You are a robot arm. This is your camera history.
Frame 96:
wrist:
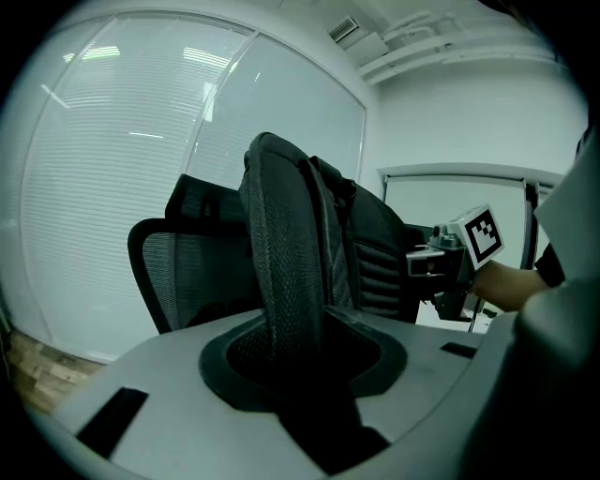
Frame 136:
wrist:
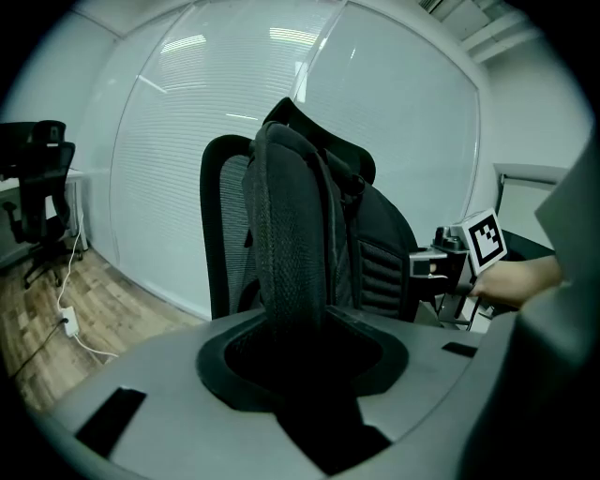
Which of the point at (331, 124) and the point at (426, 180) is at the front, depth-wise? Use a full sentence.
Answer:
Comparing the point at (331, 124) and the point at (426, 180), the smaller distance from the camera belongs to the point at (331, 124).
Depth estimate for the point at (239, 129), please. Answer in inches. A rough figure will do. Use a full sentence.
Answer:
From the viewpoint of this photo, the point at (239, 129) is 19in away.
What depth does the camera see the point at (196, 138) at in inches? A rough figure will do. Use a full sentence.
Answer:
Along the camera's viewing axis, the point at (196, 138) is 19in out.
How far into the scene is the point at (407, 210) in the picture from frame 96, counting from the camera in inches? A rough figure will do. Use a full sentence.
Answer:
The estimated depth of the point at (407, 210) in the picture from frame 96 from the camera is 49in.
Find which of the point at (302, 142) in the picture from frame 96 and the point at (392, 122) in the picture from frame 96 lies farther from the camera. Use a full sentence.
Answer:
When the point at (302, 142) in the picture from frame 96 and the point at (392, 122) in the picture from frame 96 are compared by camera distance, the farther is the point at (392, 122) in the picture from frame 96.
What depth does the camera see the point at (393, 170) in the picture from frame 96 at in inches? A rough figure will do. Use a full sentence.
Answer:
The estimated depth of the point at (393, 170) in the picture from frame 96 from the camera is 49in.
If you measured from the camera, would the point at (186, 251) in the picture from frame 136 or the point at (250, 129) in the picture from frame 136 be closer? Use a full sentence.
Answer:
Checking the point at (186, 251) in the picture from frame 136 against the point at (250, 129) in the picture from frame 136, the one with less depth is the point at (250, 129) in the picture from frame 136.
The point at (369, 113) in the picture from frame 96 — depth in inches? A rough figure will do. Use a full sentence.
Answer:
Looking through the camera, the point at (369, 113) in the picture from frame 96 is about 47in away.
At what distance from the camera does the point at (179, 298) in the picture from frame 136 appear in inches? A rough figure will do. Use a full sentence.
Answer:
Relative to the camera, the point at (179, 298) in the picture from frame 136 sits at a depth of 30in.
